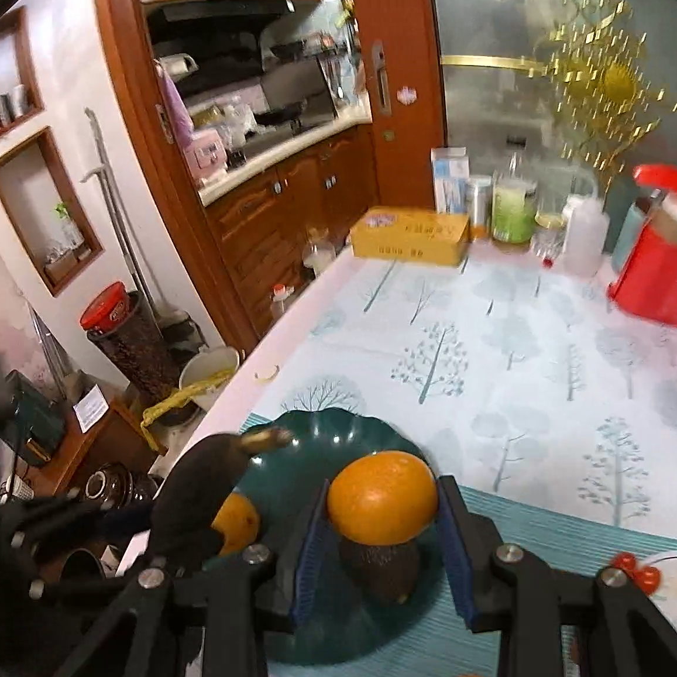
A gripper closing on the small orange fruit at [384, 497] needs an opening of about 3.5 cm.
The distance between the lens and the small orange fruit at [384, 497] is 10.5 cm.
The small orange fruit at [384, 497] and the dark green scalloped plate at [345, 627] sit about 20.3 cm from each other.
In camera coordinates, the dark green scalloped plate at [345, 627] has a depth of 23.6 cm.
